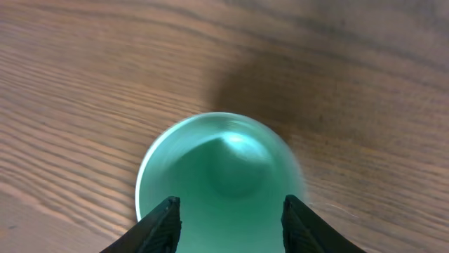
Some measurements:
Q: How far is the teal cup at (x=219, y=162) displaced sideways from the gripper fingers?
A: Measured left/right from the fingertips, the teal cup at (x=219, y=162) sits 0.5 centimetres left.
